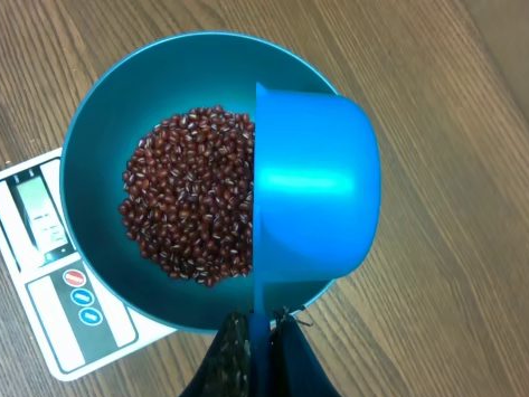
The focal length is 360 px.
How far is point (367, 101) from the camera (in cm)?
34.0
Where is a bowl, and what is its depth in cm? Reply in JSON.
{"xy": [200, 68], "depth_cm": 22.8}
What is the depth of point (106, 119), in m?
0.21
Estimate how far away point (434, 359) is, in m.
0.31
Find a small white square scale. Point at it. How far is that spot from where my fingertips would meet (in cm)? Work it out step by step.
Where the fingertips would meet: pixel (270, 333), depth ≈ 9.5 cm
Small white square scale: pixel (88, 330), depth ≈ 24.6 cm
Ahead = object depth - fingertip depth = 24.6 - 9.5 = 15.1 cm
Right of the fingertips ≈ -12.4 cm
Down from the fingertips ≈ 5.4 cm
Total distance = sqrt(ahead^2 + right^2 + down^2) = sqrt(15.1^2 + (-12.4)^2 + 5.4^2) = 20.3 cm
